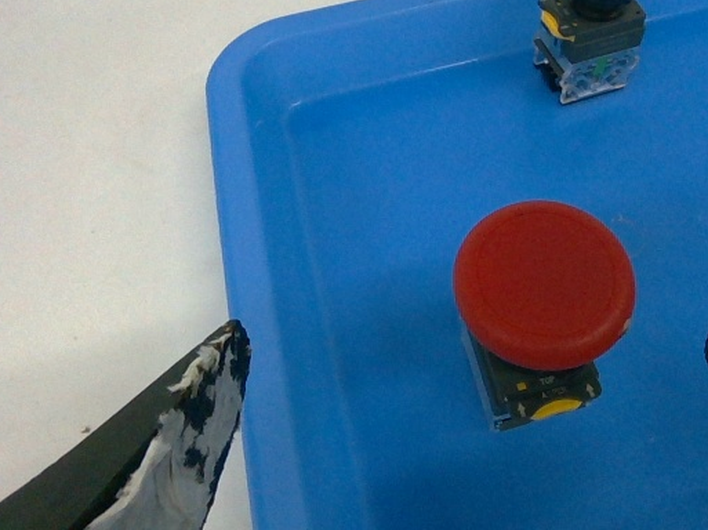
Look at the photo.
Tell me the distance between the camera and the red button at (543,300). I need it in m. 0.115 m
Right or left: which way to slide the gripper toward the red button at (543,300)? right
